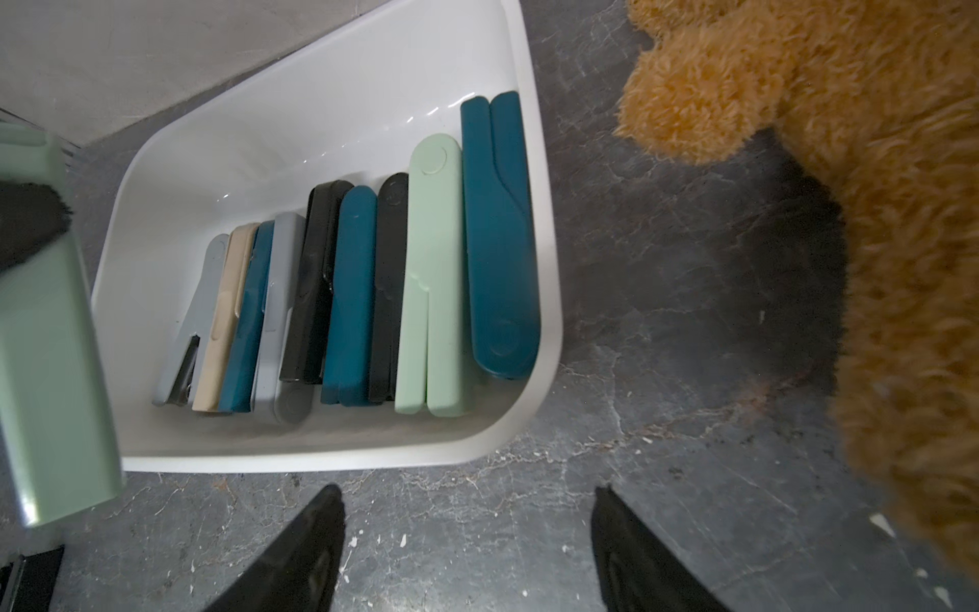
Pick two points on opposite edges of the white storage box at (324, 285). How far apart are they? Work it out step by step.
Real span ~ 24.7 cm
Edges: (304, 48), (340, 468)
Span in the image = sqrt((340 - 304)**2 + (468 - 48)**2) = 422 px
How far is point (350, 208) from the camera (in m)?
0.238
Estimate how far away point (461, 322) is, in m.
0.168
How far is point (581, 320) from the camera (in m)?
0.198
